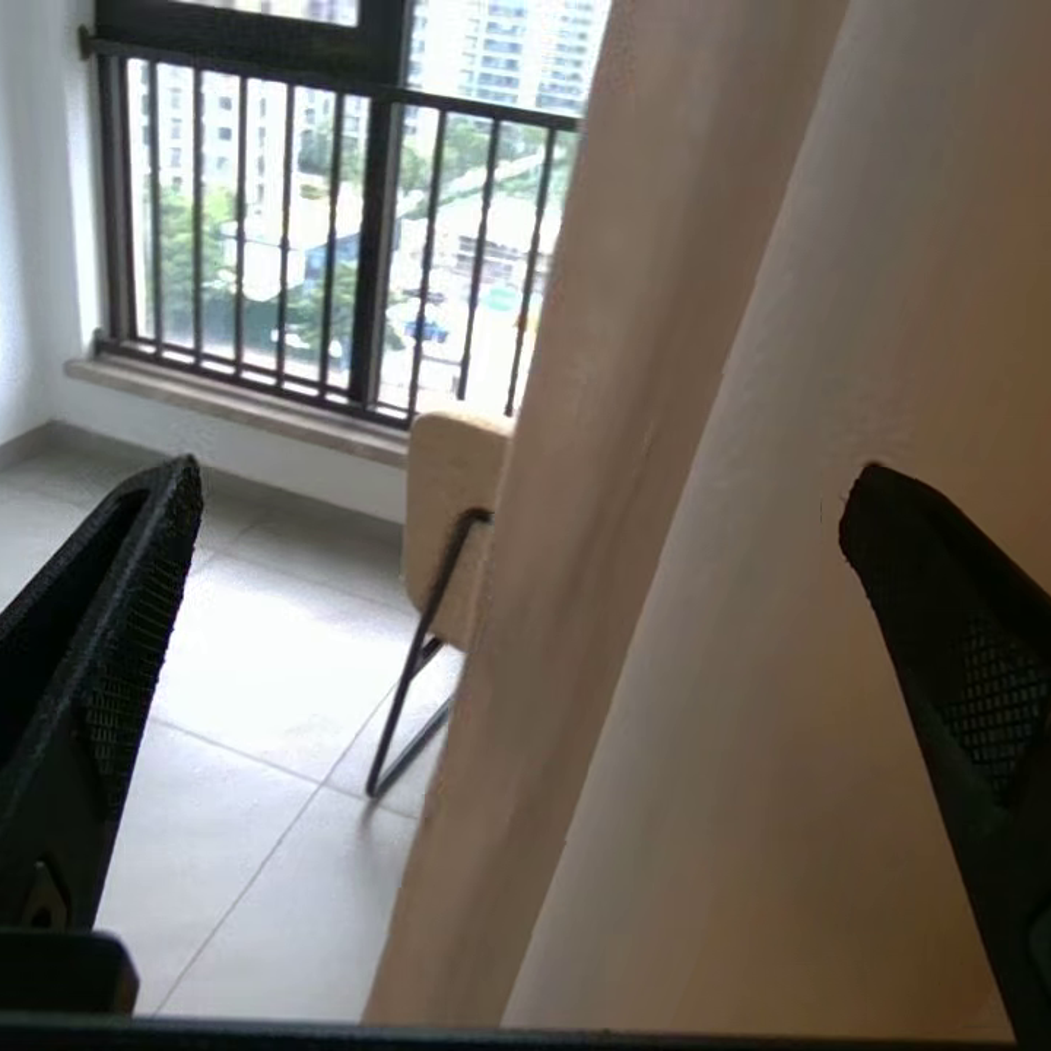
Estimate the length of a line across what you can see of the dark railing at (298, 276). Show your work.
Actual size ≈ 81.9 cm
Edges: (278, 396), (334, 76)
Size in pixels = √((334 − 278)² + (396 − 76)²) = 325 px
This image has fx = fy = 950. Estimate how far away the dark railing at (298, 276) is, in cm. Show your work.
Distance = focal length × actual size / size in pixels = 950 × 81.9 / 325 = 239.4 cm
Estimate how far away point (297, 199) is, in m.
2.335
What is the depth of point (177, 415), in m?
2.603
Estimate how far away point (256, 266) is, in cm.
245.3
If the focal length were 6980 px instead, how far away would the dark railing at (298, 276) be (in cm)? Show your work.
Distance = focal length × actual size / size in pixels = 6980 × 81.9 / 325 = 1759.0 cm
